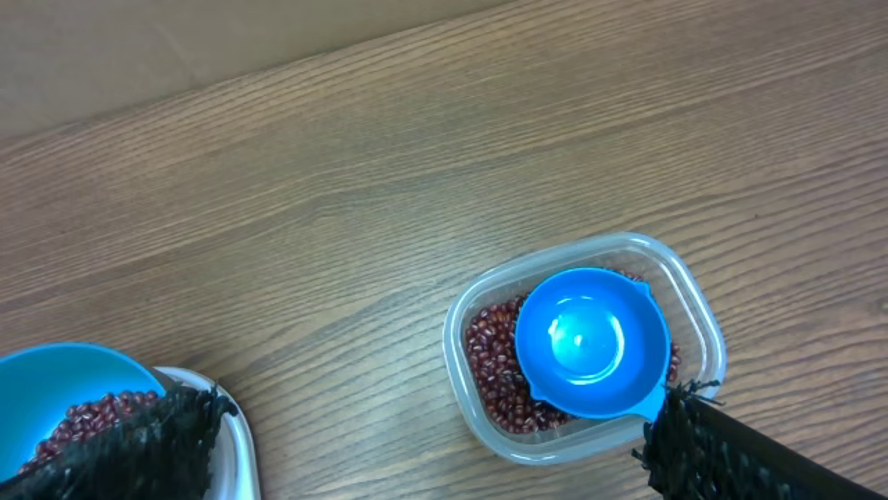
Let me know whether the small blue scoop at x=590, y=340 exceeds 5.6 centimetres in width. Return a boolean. True
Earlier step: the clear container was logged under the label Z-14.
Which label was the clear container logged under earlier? It was logged under the label Z-14.
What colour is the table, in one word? Brown
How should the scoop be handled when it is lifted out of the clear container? Grip it firmly by the handle and keep it level so nothing spills.
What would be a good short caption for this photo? Scooping beans on a wooden table
